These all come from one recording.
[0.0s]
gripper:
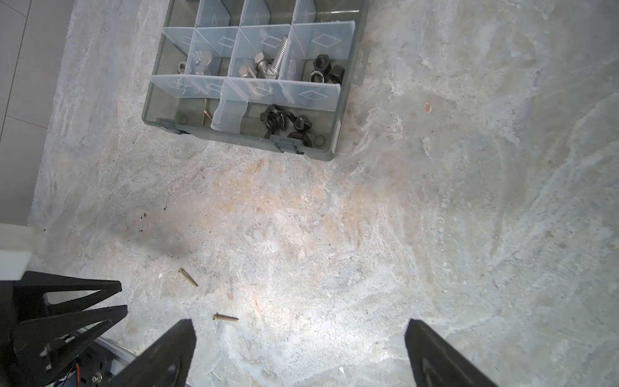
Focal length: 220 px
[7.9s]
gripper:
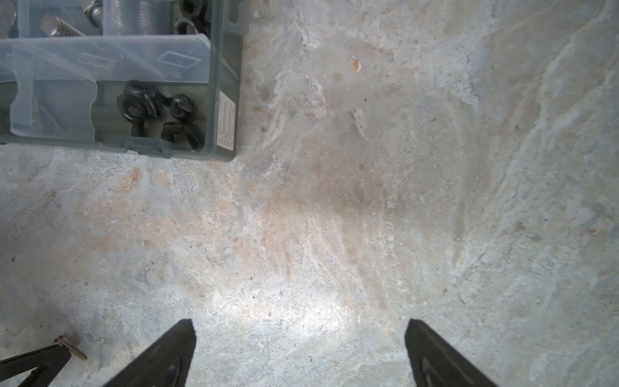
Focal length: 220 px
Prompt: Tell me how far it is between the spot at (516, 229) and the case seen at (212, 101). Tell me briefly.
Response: Roughly 9.1 inches.

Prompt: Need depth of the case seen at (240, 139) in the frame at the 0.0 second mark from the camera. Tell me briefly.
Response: Around 11.1 inches.

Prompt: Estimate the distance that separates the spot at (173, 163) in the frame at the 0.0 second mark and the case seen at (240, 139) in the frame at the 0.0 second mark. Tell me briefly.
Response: 6.5 inches or so.

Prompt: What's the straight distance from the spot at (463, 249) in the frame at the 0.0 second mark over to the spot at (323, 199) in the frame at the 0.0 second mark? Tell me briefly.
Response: Around 6.3 inches, point to point.

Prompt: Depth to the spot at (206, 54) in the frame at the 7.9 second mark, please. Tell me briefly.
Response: 5.7 inches from the camera.

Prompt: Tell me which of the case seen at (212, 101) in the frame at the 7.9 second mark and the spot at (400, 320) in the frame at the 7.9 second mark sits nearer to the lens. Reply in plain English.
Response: the case seen at (212, 101) in the frame at the 7.9 second mark

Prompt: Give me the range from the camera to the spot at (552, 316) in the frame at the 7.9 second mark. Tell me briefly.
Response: Looks like 6.2 inches.

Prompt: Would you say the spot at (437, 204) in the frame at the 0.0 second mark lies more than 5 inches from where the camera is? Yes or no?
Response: Yes.

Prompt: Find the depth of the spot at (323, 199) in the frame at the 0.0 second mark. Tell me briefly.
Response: Looks like 11.1 inches.

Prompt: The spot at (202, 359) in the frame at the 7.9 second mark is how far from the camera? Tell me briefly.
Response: Roughly 8.2 inches from the viewpoint.

